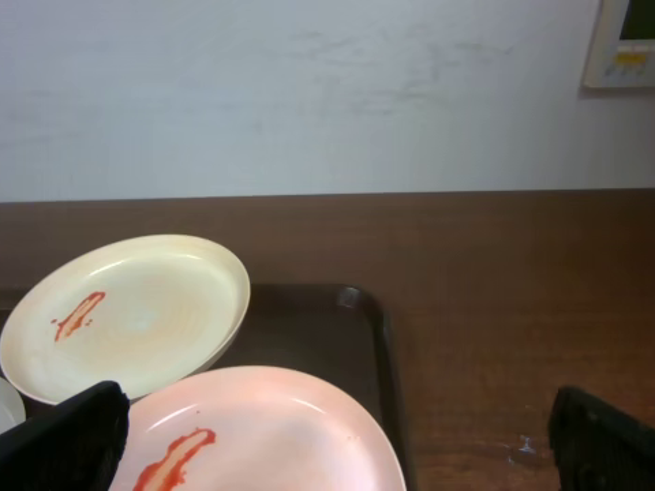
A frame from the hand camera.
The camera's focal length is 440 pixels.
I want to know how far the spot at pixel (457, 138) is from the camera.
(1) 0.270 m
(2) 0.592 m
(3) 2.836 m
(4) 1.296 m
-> 2
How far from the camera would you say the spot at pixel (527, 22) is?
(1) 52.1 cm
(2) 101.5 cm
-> 1
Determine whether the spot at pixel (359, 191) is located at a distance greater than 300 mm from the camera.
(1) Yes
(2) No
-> 1
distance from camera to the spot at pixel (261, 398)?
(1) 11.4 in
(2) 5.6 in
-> 1
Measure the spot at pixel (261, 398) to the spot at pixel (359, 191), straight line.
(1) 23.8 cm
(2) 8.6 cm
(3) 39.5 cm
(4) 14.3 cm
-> 3
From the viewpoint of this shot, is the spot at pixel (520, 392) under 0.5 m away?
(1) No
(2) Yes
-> 2
